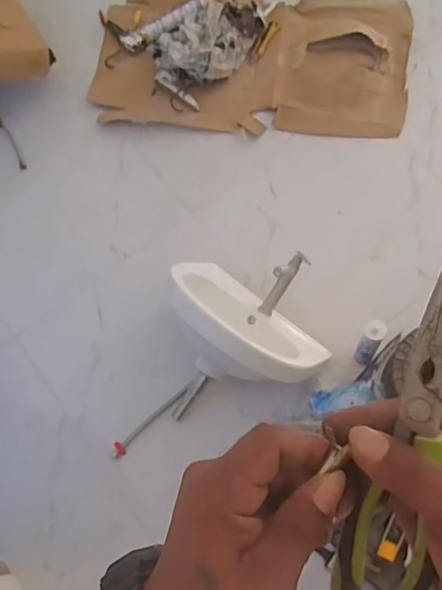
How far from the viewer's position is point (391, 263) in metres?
1.574

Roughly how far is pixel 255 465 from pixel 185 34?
186.5 centimetres

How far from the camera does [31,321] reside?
1545 mm

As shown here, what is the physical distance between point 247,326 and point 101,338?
1.405ft

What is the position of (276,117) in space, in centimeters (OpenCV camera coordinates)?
(18.0, -56.0, 184.0)

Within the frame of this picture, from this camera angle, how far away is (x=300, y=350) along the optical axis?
1307mm

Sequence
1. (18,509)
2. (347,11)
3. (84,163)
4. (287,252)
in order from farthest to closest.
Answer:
(347,11), (84,163), (287,252), (18,509)

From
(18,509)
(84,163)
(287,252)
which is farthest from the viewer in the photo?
(84,163)

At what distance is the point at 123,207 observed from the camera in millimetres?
1722

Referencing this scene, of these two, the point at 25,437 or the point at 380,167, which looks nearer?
the point at 25,437

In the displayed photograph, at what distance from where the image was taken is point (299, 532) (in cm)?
24.5

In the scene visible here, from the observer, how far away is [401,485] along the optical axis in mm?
238

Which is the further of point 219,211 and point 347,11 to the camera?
point 347,11

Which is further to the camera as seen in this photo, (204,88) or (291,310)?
(204,88)

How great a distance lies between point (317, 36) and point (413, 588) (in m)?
1.994

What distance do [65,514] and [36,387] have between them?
0.345 m

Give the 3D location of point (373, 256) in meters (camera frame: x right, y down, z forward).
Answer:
(0.439, -0.107, 1.592)

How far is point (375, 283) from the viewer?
1538 mm

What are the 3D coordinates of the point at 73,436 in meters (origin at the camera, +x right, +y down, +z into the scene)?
(-0.390, 0.375, 1.419)

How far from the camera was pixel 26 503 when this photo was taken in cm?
138.7

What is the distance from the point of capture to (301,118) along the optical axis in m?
1.833

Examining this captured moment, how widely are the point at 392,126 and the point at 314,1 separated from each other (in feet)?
1.991

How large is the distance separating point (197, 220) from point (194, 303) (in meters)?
0.513
